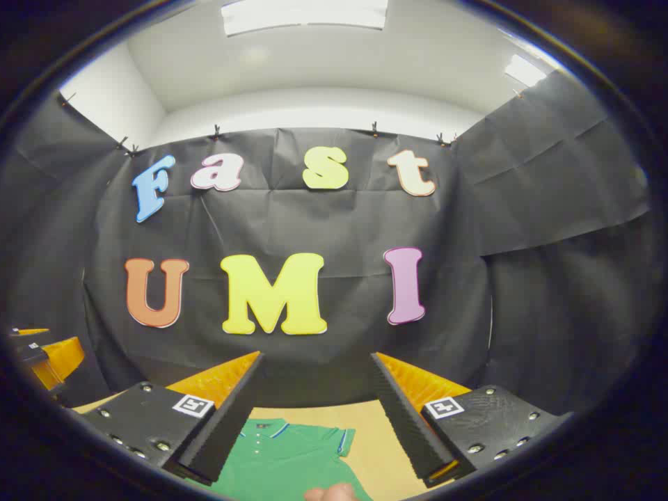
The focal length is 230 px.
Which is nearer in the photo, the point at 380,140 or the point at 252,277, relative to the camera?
the point at 252,277

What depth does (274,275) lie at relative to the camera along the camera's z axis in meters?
0.760

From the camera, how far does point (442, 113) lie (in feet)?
4.649

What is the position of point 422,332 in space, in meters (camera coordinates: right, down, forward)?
(0.353, 0.362, 0.774)

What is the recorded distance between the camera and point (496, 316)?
739mm

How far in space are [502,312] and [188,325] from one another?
124.4 cm

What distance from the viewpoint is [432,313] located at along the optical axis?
79.3 cm

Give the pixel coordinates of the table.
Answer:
[378,431]

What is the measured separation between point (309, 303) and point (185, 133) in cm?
150.2

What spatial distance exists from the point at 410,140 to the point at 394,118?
39.0 centimetres

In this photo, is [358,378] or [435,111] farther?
[435,111]

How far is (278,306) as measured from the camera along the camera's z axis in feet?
2.375

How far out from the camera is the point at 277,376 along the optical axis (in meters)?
0.646

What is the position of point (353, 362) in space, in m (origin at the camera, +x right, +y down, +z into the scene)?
(0.078, 0.455, 0.708)

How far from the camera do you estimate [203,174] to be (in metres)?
0.841

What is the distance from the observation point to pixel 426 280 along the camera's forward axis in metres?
0.828

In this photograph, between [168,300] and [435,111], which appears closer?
[168,300]

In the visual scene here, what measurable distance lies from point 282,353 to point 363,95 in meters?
1.983
